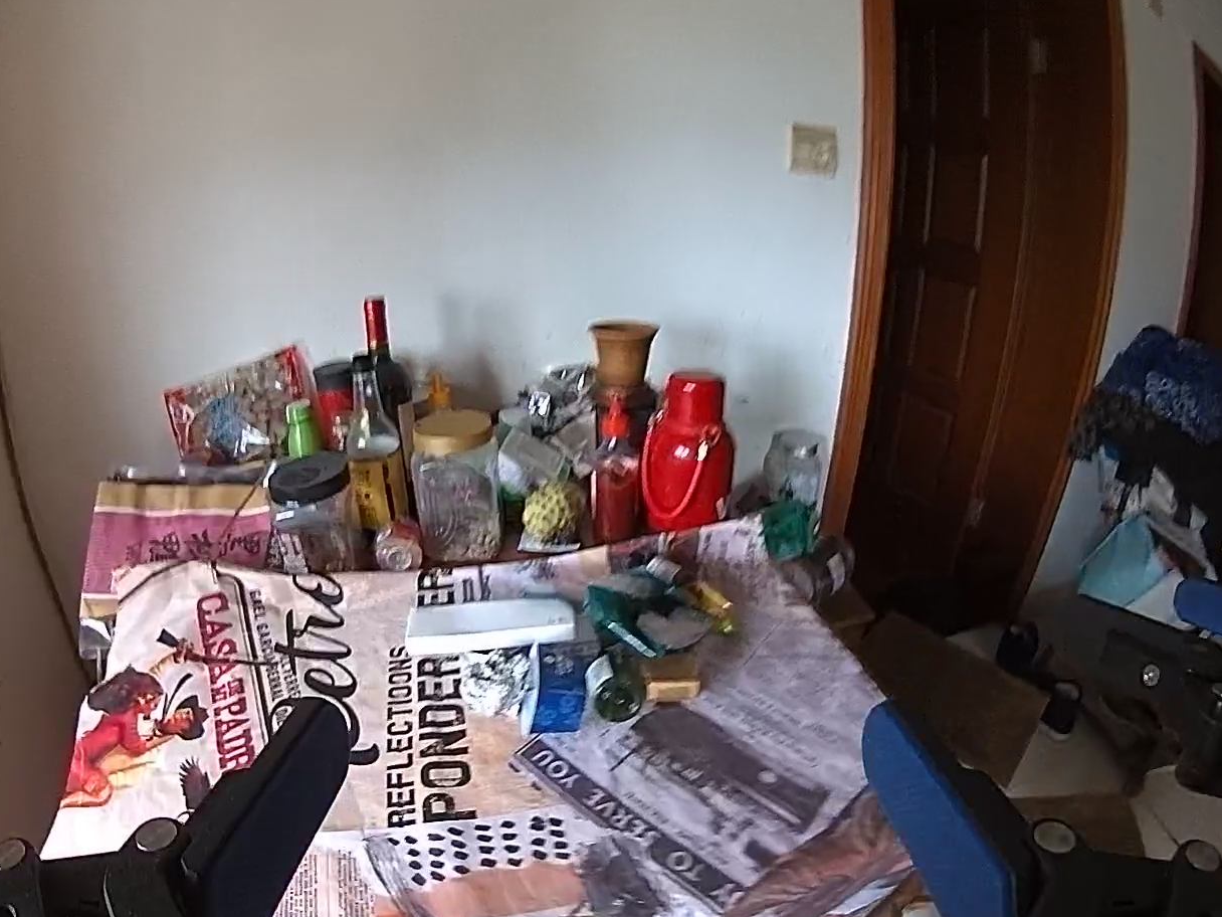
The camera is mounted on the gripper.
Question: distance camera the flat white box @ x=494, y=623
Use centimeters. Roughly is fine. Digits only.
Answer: 55

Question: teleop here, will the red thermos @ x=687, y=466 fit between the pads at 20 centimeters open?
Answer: Yes.

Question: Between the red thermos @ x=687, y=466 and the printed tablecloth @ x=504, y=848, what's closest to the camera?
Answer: printed tablecloth

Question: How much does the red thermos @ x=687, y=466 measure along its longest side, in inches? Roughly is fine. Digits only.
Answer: 7

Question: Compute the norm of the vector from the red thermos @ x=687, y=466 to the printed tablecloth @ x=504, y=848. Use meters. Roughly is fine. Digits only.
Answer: 0.43

